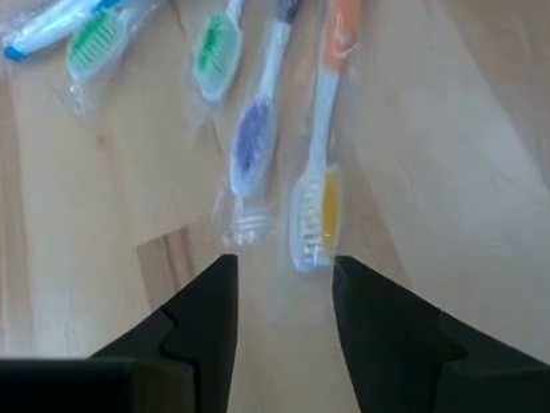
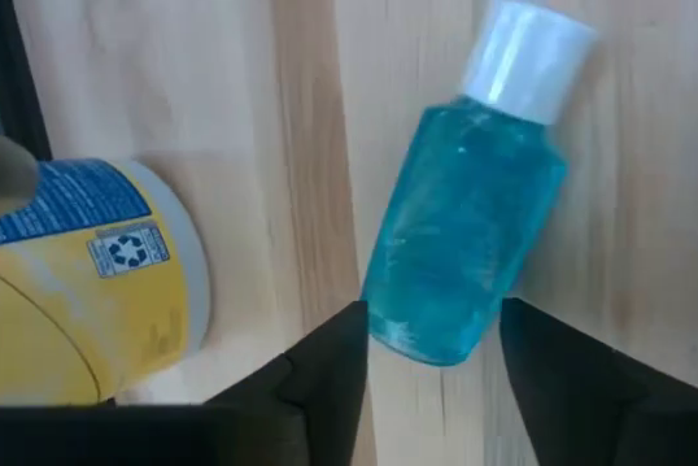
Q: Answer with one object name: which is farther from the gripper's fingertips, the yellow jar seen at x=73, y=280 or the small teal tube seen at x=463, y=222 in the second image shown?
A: yellow jar
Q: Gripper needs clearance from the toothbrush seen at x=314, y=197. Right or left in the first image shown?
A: left
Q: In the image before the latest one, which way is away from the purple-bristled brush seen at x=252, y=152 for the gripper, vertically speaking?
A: down
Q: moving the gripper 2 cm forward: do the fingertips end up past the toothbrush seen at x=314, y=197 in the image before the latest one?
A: No.
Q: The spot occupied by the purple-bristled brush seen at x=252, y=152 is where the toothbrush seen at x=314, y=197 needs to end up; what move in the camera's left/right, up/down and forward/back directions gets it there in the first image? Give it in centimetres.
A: 2.1 to the left, 1.4 up and 0.6 back
